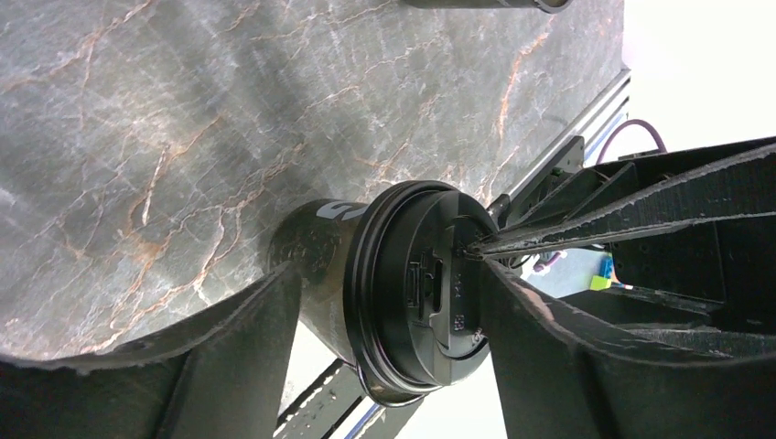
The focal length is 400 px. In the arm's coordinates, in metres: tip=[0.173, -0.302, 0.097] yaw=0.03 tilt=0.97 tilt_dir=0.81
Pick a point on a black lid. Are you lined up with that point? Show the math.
Black lid: at (418, 343)
Going straight down, the gripper lands at: (335, 250)
Offset right in the picture ≈ -0.005 m (measured in the arm's xy plane; from this camera angle, the point appears right of the landing spot)
Offset up in the picture ≈ -0.020 m
Picture right, in the arm's axes = (cos(yaw), sin(yaw)) = (cos(0.03), sin(0.03)) = (1.000, 0.030)
Picture up, in the arm's axes = (-sin(yaw), cos(yaw)) = (-0.030, 1.000)
Move = offset right × picture right + offset up × picture up = -0.005 × (1.000, 0.030) + (-0.020) × (-0.030, 1.000) = (-0.004, -0.020) m
Target = tip + move = (0.173, -0.302) + (-0.004, -0.020) = (0.169, -0.322) m
Length of the move = √((-0.004)² + (-0.020)²) = 0.02040 m
Lined up (within 0.02 m)? 0.02040 ≥ 0.02, so no
